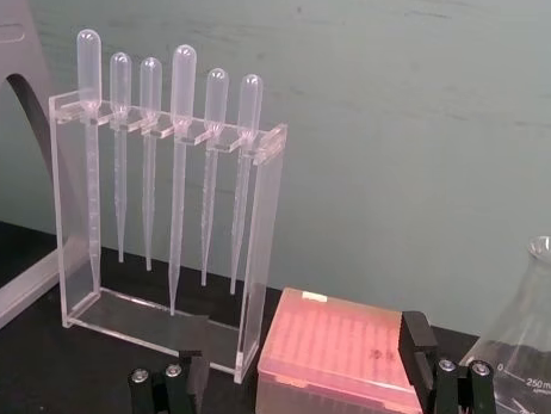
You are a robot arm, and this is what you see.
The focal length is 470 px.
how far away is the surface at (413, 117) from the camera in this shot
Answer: 636 mm
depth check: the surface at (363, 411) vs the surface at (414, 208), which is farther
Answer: the surface at (414, 208)
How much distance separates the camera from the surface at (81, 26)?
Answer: 705 mm
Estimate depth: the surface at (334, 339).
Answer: 327 mm
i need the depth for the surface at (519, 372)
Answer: 286 mm
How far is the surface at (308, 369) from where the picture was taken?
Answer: 303 mm
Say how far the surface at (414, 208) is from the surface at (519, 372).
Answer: 420 mm
